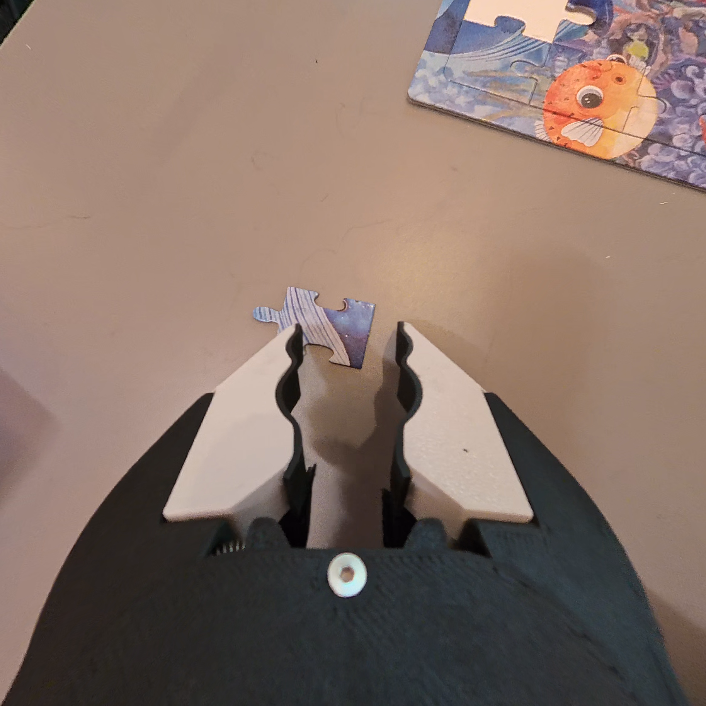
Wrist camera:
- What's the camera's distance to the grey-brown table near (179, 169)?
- 0.172 meters
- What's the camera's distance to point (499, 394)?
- 0.155 meters
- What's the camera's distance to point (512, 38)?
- 0.165 meters
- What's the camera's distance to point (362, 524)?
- 0.155 meters
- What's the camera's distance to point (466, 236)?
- 0.161 meters
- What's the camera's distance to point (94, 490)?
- 0.163 meters
